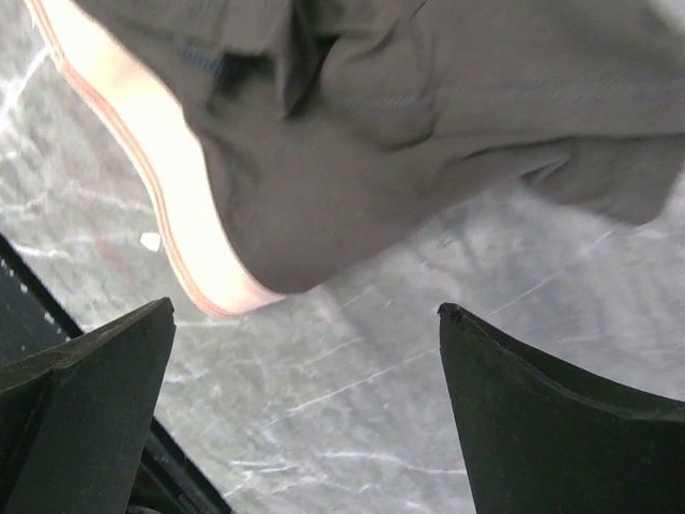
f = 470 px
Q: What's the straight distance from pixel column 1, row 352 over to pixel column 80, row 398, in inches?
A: 8.8 inches
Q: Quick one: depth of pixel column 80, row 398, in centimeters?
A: 9.2 centimeters
